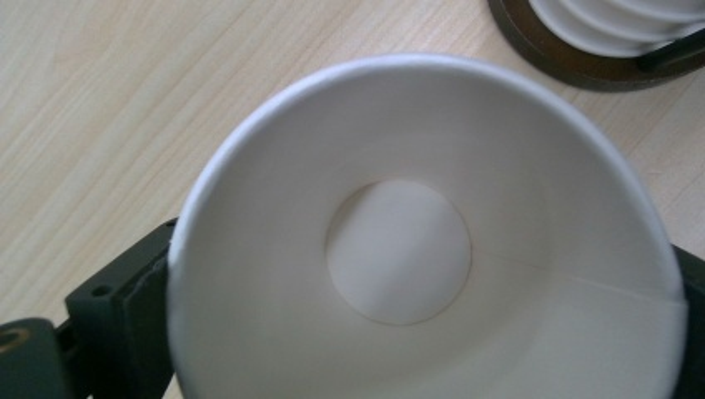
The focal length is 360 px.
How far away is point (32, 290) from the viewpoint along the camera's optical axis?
0.166 metres

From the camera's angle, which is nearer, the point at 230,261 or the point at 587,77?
the point at 230,261

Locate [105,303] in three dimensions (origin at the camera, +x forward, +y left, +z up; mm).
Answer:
(51, 35, -15)

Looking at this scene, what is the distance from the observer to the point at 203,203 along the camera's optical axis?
59mm

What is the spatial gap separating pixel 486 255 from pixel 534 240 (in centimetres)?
2.4

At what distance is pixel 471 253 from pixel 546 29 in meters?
0.094

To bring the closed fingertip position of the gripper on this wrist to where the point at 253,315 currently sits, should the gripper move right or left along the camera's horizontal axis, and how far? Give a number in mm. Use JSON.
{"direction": "left", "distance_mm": 31}

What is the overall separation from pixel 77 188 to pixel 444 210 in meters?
0.162

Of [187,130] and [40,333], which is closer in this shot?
[40,333]

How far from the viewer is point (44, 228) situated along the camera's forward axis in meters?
0.165

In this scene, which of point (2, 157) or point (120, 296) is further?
point (2, 157)

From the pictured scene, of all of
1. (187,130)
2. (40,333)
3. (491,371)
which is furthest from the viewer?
(187,130)

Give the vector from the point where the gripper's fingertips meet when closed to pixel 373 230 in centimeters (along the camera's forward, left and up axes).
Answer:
(1.5, 0.2, -0.3)

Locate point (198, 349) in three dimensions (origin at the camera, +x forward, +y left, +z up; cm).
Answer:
(6.0, 2.6, -2.5)

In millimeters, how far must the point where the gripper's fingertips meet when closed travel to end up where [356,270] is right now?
23

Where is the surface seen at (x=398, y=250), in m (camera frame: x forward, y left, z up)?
(0.125, -0.016, -0.017)

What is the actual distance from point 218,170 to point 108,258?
5.54 inches

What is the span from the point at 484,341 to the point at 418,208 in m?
0.049

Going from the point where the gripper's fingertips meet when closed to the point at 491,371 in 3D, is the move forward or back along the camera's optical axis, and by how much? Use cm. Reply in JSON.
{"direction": "back", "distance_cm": 3.5}

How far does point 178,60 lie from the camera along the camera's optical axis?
0.529 feet

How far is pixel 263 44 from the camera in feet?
0.521

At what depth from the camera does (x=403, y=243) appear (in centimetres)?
12.5

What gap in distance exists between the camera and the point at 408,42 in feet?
0.505

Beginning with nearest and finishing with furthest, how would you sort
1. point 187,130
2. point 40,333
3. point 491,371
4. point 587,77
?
point 40,333, point 491,371, point 587,77, point 187,130

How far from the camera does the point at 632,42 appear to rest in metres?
0.128

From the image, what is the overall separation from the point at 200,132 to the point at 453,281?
0.123 m

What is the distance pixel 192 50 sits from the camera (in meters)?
0.161
